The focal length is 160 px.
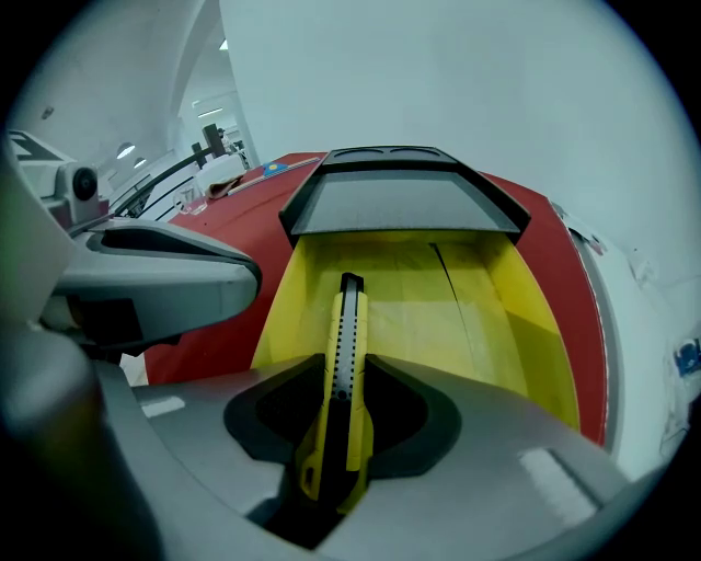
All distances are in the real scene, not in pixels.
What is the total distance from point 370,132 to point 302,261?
0.623 m

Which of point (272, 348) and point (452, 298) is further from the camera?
point (452, 298)

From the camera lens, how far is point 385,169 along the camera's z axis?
20.7 centimetres

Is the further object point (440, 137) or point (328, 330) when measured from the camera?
point (440, 137)

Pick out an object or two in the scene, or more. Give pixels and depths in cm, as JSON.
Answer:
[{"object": "yellow-and-black utility knife", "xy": [343, 367], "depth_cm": 10.4}, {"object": "open yellow box", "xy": [471, 301], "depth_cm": 13.1}]

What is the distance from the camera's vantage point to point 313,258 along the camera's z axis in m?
0.174

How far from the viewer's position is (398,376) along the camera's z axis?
0.070 meters

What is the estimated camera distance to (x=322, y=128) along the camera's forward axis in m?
0.569

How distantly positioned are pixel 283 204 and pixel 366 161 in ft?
0.615

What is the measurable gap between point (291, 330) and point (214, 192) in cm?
65.7

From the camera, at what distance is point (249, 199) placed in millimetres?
360

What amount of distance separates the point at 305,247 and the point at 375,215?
6.9cm

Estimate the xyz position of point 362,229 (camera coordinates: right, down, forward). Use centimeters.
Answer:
(0.9, -3.8, 12.7)

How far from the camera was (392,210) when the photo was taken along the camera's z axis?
5.50 inches

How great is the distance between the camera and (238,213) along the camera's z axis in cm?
31.9

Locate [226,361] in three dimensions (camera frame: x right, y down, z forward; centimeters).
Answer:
(-11.7, 7.8, 12.4)

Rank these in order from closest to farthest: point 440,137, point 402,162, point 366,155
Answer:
point 402,162 < point 366,155 < point 440,137

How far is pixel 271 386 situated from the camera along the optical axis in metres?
0.058
